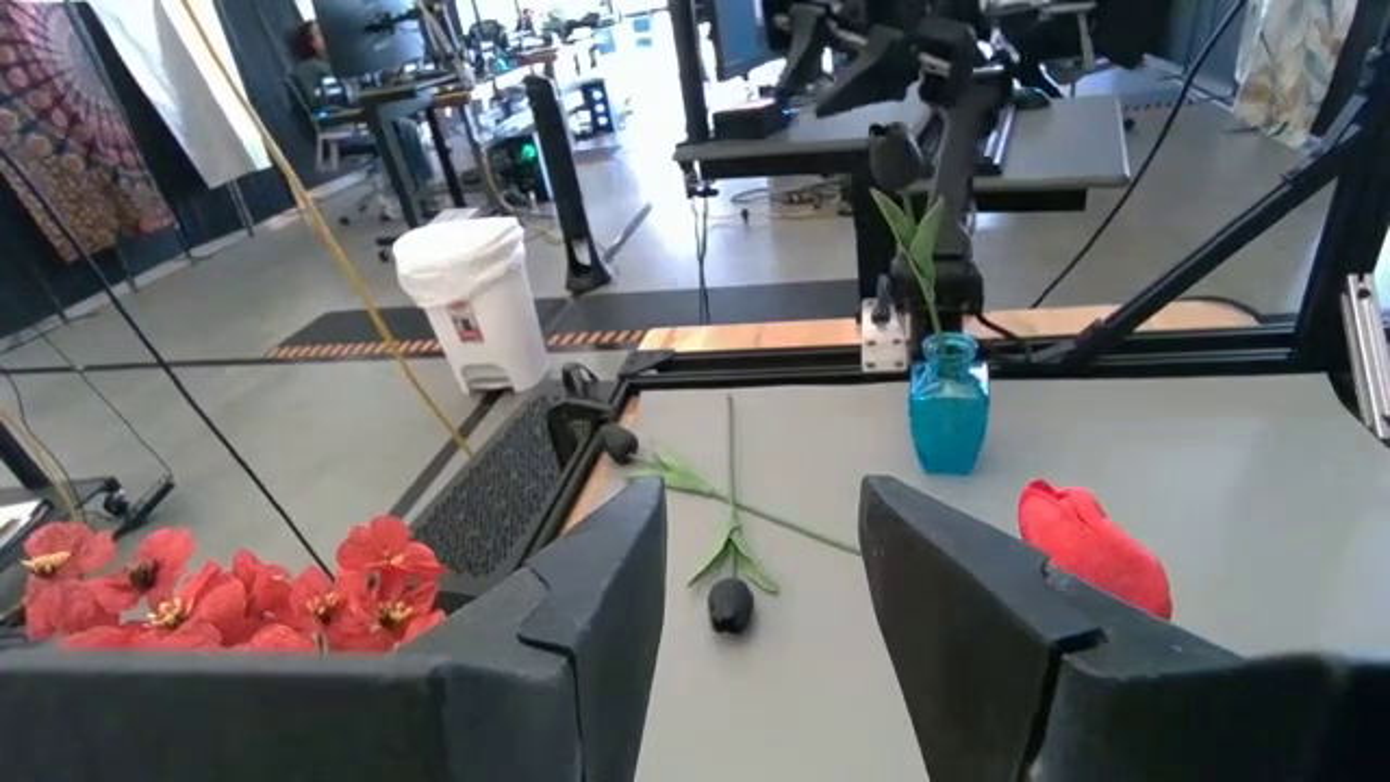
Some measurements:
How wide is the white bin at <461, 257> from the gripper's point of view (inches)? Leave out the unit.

14.5

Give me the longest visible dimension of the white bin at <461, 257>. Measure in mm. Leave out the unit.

615

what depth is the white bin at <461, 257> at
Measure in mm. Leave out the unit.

2324

